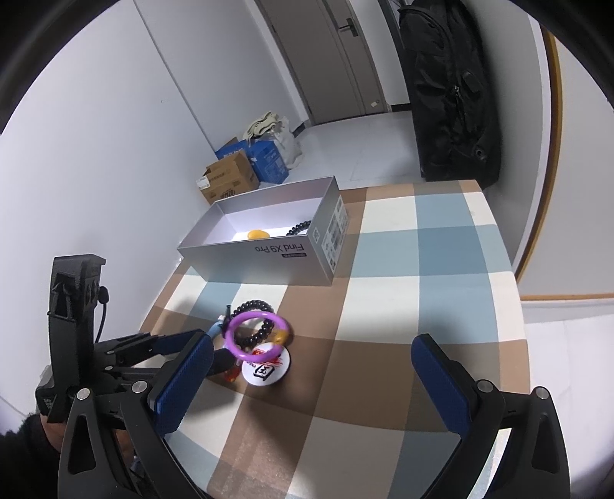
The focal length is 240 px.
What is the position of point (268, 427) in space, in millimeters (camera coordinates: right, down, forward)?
(-33, 119, 144)

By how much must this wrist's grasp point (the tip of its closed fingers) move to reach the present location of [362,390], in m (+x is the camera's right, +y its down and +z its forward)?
(0.032, 0.048, 0.015)

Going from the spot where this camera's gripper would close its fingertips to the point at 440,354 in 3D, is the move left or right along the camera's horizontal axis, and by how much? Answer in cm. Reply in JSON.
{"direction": "right", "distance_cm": 5.1}

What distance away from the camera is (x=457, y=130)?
30.1 cm

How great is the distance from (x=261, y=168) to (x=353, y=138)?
84.0 centimetres

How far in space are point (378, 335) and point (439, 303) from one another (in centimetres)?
5.4

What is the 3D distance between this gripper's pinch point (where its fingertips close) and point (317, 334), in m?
0.062

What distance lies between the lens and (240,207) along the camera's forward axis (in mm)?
305

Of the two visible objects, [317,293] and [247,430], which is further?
[317,293]

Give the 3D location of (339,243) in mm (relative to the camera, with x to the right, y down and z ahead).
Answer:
(26, -23, 242)

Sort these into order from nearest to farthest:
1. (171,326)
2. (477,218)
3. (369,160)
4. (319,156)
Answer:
1. (477,218)
2. (171,326)
3. (369,160)
4. (319,156)

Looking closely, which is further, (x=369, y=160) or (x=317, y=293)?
(x=369, y=160)

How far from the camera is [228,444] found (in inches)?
5.48

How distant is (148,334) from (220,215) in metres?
0.193

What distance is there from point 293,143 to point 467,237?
5.270 ft

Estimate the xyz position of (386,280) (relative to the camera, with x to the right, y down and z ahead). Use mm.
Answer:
(63, 13, 200)

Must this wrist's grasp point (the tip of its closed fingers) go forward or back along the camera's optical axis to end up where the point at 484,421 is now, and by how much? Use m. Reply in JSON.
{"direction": "back", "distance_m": 0.085}

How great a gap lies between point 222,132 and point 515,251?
62.88 inches

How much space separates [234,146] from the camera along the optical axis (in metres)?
1.195

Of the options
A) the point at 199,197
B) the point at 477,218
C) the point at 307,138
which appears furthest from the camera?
the point at 307,138

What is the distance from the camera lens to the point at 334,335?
0.599 ft

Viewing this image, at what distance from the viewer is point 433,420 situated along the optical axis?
0.364 ft

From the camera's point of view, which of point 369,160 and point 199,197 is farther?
point 369,160

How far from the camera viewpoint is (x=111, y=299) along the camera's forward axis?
73.2 cm

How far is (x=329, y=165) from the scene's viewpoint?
1411 millimetres

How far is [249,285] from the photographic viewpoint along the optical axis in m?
0.260

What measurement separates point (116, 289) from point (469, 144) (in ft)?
4.107
